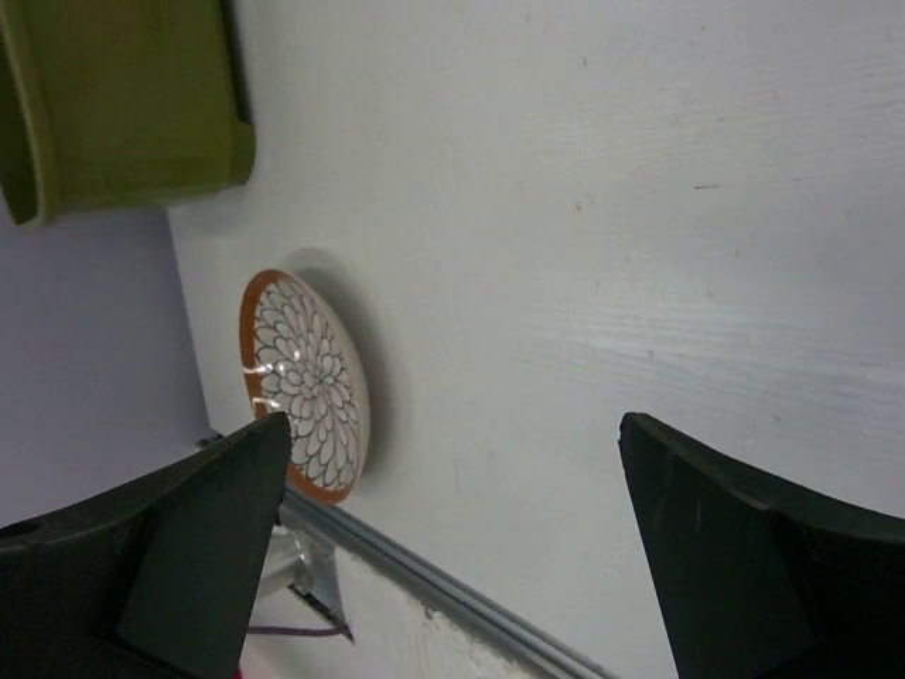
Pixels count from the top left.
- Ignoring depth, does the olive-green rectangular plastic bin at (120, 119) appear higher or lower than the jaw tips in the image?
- higher
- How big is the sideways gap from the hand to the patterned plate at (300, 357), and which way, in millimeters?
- left: 138 mm
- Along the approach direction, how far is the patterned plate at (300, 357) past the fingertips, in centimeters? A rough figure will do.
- 24 cm
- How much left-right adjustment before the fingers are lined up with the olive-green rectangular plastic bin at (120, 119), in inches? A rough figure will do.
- left: 10 in
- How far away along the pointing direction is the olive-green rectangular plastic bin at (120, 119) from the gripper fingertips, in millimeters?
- 310 mm
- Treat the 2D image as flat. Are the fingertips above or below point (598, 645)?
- above
